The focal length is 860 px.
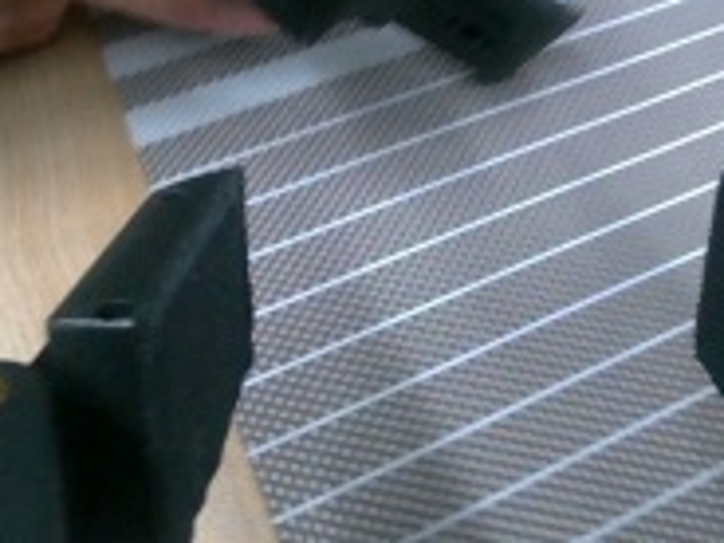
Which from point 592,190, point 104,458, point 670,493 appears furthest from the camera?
point 592,190

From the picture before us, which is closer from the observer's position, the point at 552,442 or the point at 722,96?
the point at 552,442

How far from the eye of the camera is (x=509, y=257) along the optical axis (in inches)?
6.92

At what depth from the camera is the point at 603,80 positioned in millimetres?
199

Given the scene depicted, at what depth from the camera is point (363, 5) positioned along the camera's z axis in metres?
0.152

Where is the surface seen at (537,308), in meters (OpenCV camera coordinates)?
(0.035, 0.007, 0.170)

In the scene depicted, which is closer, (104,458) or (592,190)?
(104,458)

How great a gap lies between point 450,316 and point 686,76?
0.284 ft

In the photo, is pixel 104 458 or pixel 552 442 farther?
pixel 552 442

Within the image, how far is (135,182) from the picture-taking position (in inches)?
7.39

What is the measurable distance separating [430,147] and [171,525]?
125 millimetres

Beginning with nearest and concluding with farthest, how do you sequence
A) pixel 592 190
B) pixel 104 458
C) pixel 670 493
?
pixel 104 458, pixel 670 493, pixel 592 190

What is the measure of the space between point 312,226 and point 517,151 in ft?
0.160

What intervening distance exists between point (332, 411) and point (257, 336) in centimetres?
2.1

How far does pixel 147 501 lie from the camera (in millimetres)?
79

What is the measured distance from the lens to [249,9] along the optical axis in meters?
0.170

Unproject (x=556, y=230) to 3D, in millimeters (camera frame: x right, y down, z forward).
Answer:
(41, -9, 179)

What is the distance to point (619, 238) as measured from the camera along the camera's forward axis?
0.177m

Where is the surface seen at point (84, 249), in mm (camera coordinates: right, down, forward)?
(-57, -5, 180)

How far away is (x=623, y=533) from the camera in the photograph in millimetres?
149

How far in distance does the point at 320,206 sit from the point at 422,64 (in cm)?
4.7

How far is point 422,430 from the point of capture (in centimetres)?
15.9

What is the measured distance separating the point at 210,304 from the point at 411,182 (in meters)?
0.101
